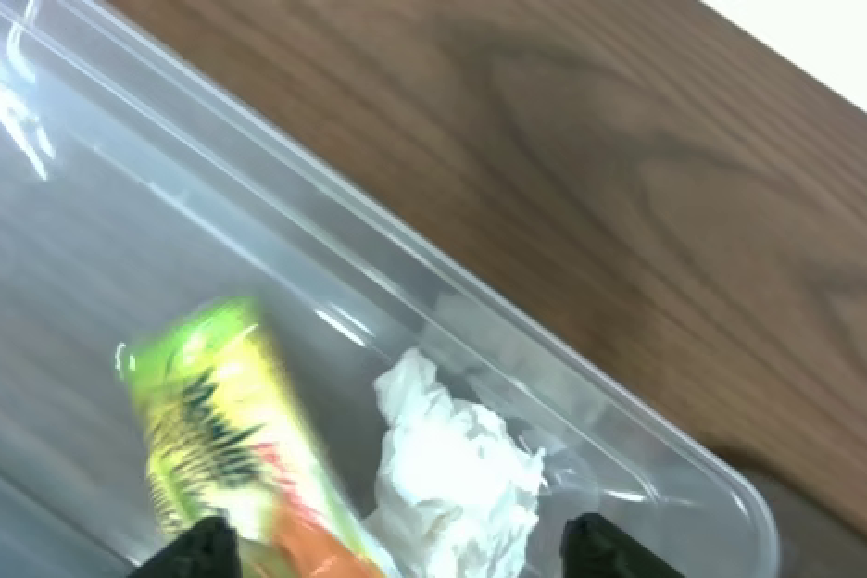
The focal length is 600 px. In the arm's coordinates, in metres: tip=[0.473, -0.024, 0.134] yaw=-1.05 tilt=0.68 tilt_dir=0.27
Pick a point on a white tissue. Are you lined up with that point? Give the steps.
White tissue: pixel (425, 491)
Going straight down, the gripper lands at: (320, 493)
Gap right in the picture ≈ 0.029 m
Gap up in the picture ≈ 0.003 m
Picture right, in the arm's axes = (cos(yaw), sin(yaw)) = (cos(-1.05), sin(-1.05)) = (0.498, -0.867)
Picture up, in the arm's axes = (-sin(yaw), cos(yaw)) = (0.867, 0.498)
Move = gap right × picture right + gap up × picture up = 0.029 × (0.498, -0.867) + 0.003 × (0.867, 0.498) = (0.017, -0.024) m
Target = tip + move = (0.473, -0.024) + (0.017, -0.024) = (0.490, -0.048) m
Length of the move = √(0.017² + (-0.024)²) = 0.029 m
Lined up (within 0.02 m)? 0.029 ≥ 0.02, so no
